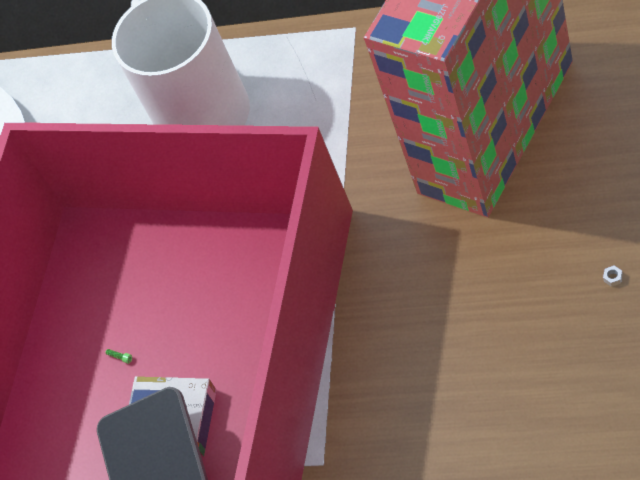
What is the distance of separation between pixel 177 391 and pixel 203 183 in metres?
0.188

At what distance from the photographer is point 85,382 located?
1.256 m

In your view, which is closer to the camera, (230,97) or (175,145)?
(175,145)

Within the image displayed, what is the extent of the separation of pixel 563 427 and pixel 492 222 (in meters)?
0.185

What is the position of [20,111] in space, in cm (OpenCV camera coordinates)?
(-26.3, -11.3, 139.5)

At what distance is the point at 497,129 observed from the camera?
1.205 meters

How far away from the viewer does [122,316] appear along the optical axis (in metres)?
1.279

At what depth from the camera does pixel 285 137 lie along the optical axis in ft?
3.905

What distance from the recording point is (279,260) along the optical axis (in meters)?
1.271

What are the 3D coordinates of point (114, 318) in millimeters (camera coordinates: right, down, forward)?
(-166, 63, 1280)

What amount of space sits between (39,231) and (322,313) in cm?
26.0

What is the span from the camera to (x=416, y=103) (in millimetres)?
1148

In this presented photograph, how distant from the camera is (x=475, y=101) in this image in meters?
1.148

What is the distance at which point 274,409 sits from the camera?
1.105 meters

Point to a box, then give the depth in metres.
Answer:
(467, 88), 1.127 metres

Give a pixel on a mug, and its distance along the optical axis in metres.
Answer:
(189,83), 1.270 metres

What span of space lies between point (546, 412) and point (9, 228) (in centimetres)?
44.4

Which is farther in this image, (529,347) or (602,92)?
(602,92)

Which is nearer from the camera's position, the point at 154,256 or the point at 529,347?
the point at 529,347
